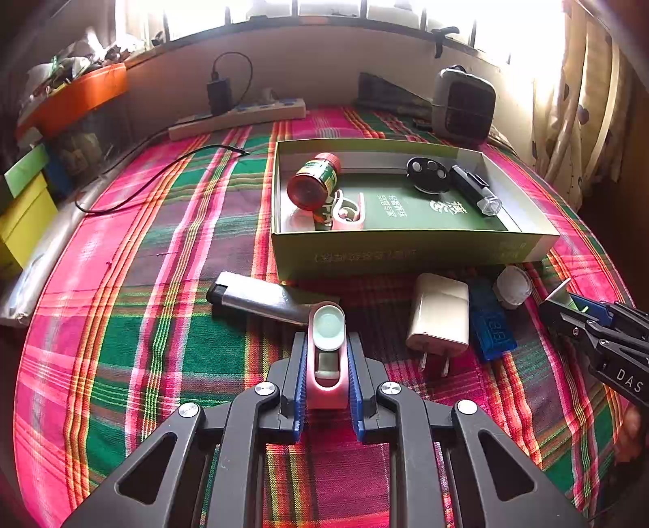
| the black disc at (428, 173) range from camera | 8.4in. |
| the point at (522, 200) depth from viewpoint | 7.4in. |
| distance to the grey heater at (463, 104) minus distance to the pink clip at (349, 213) | 4.6in. |
| the red-capped bottle at (314, 181) vs the green open box at (406, 250) farther | The red-capped bottle. |
| the red-capped bottle at (314, 181) distance from the power strip at (239, 116) | 12.2in. |
| the white jar at (513, 286) camera depth | 5.3in. |
| sensor-to-blue meter at (493, 329) distance | 4.7in. |
